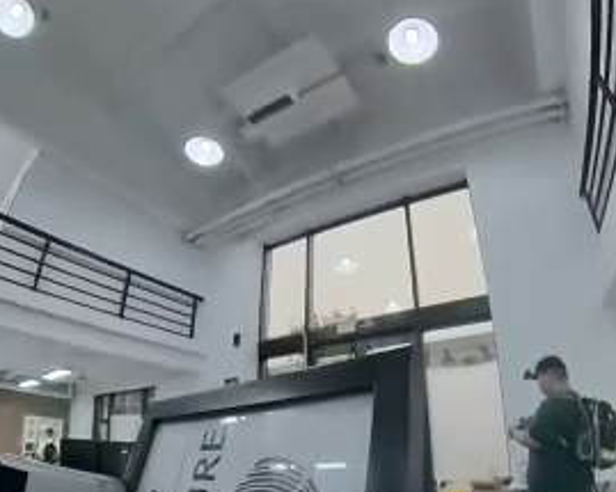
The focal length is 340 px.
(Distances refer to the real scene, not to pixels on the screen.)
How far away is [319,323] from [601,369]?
379.7cm

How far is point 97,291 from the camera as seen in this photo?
5054 millimetres

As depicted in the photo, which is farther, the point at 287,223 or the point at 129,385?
the point at 129,385

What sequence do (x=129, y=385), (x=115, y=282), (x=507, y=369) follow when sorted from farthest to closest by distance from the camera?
(x=129, y=385)
(x=115, y=282)
(x=507, y=369)

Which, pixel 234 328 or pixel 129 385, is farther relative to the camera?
pixel 129 385

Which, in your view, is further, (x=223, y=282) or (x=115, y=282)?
(x=223, y=282)

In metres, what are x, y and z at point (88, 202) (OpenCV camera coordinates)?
(-3.582, -0.827, 5.506)

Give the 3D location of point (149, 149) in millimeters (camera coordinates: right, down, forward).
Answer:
(-2808, -1766, 6223)

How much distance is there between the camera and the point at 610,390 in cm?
231.6

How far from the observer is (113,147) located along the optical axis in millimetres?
5883

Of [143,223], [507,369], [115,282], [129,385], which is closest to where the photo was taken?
[507,369]

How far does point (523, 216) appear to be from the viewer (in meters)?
3.686

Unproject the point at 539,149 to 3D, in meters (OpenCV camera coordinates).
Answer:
(2.858, -1.375, 3.879)

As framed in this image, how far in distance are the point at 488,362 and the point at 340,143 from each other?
4.078 meters

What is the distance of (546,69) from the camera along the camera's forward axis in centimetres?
339.6

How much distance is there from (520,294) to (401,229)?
204.2cm

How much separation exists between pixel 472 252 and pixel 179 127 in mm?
5011

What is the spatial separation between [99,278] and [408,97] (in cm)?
534.2

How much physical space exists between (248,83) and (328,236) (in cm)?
259.6

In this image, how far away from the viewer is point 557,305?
3.019m

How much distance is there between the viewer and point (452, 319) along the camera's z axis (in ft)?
12.795

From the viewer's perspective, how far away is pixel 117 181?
234.38 inches

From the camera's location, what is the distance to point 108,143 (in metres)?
5.810
